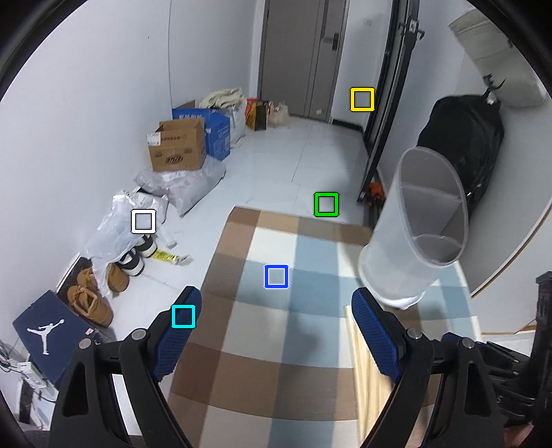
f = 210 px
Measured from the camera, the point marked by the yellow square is one hundred eighty-three centimetres away.
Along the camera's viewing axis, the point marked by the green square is one hundred eight centimetres out.
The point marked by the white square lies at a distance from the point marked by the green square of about eighty-seven centimetres.
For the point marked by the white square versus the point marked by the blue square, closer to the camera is the point marked by the blue square.
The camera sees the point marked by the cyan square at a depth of nine centimetres.
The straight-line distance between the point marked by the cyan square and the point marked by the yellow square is two hundred fifty-one centimetres.
